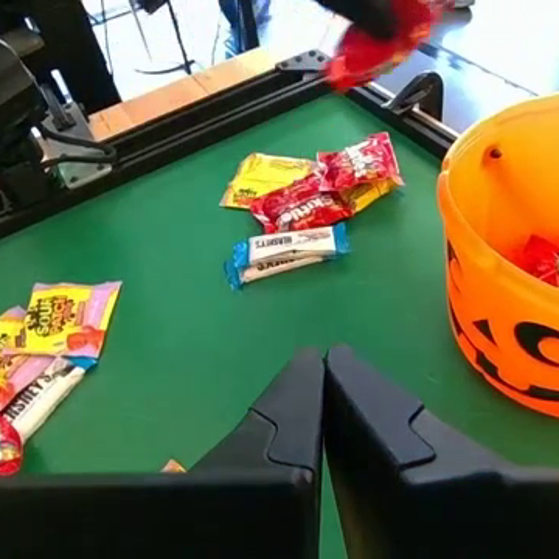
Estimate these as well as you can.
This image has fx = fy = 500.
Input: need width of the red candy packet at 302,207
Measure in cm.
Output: 7.2
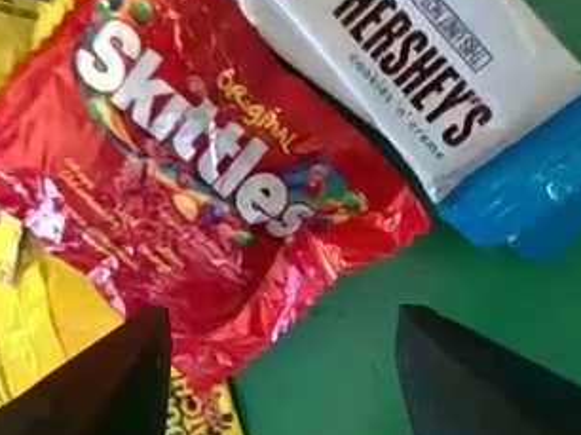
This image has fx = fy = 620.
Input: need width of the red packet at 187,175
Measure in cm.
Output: 7.4
